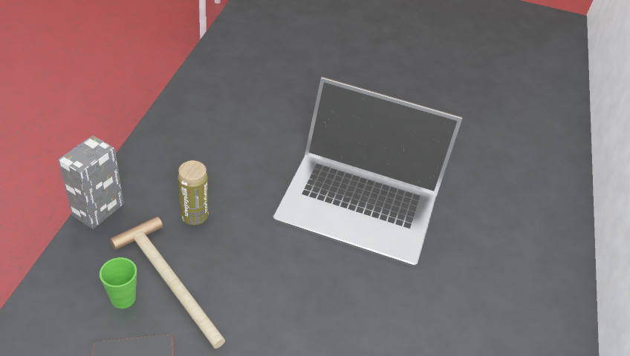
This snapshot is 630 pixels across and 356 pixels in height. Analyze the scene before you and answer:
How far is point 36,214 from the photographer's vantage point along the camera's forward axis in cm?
220.9

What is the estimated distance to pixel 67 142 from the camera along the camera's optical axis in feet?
8.067

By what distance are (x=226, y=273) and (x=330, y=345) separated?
0.267m

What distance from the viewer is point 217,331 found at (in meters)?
1.245

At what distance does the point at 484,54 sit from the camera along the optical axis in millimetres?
2034

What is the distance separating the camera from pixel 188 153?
5.253ft

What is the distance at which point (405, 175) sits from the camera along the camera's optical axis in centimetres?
157.1

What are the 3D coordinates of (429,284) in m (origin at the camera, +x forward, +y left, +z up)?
(1.402, -0.246, -0.228)

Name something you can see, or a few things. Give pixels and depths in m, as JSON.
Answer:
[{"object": "jar", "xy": [193, 192], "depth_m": 1.366}, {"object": "hammer", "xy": [169, 276], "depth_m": 1.319}, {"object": "cup", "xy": [118, 277], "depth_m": 1.288}, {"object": "box", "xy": [91, 181], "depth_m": 1.330}]

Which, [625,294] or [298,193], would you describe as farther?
[298,193]

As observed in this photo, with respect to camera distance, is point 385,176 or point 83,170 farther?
point 385,176

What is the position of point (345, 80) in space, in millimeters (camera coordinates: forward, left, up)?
(1870, -88, 279)

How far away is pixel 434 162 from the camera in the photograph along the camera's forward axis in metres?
1.535

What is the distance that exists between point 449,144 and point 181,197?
0.617 m

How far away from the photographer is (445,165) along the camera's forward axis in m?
1.532

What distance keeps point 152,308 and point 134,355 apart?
0.110 metres

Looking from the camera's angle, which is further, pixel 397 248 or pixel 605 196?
pixel 605 196

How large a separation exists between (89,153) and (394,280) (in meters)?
0.687
